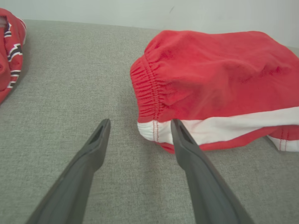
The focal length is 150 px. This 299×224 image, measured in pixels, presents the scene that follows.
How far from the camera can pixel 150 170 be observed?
0.456ft

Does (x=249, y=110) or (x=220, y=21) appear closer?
(x=249, y=110)

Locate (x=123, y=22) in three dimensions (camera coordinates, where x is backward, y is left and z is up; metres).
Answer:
(-0.469, 0.084, 0.285)

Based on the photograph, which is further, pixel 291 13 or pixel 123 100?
pixel 291 13

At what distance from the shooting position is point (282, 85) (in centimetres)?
18.0

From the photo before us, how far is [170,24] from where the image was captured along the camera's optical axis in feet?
1.656

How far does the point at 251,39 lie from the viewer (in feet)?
0.681

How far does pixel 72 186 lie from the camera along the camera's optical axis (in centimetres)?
6.0

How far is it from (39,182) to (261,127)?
20.8 centimetres

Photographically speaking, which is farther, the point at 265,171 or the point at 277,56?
the point at 277,56

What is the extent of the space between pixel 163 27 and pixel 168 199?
0.518 metres

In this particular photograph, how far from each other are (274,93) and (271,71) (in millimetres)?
30

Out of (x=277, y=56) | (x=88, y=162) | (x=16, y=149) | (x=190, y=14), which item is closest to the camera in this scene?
(x=88, y=162)

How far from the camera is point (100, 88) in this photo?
0.589 ft

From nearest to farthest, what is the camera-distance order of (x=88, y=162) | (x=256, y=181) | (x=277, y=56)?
1. (x=88, y=162)
2. (x=256, y=181)
3. (x=277, y=56)

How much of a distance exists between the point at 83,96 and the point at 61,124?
0.039m

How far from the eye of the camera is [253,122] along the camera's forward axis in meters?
0.155

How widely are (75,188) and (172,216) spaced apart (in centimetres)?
9.5

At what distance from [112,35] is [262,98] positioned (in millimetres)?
251

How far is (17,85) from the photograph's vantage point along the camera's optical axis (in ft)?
0.531

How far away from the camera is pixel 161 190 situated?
5.21 inches

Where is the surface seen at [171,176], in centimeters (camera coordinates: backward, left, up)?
(-14.0, -1.9, -5.8)

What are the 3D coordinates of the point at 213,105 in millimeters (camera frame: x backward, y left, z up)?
(-140, -56, 6)
